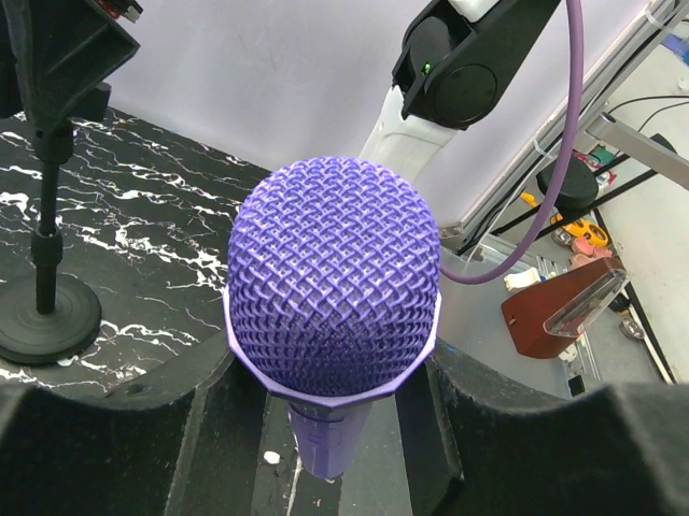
**Determine whether point (376,152) is positioned farther from the camera than point (180,323).**
No.

**Determine whether point (436,174) is positioned farther from the camera than point (114,216).**
Yes.

**Determine whether point (244,58) is positioned farther from the camera than point (173,347).**
Yes.

**i need the depth for point (177,268)
Use m. Round it.**
0.57 meters.

**In three-dimensional space, how far apart are point (114,216) and point (177,268) (m)? Round it.**
0.12 meters.

**Point (173,347) from point (376,152), distance (m)? Round it.**
0.33 meters.

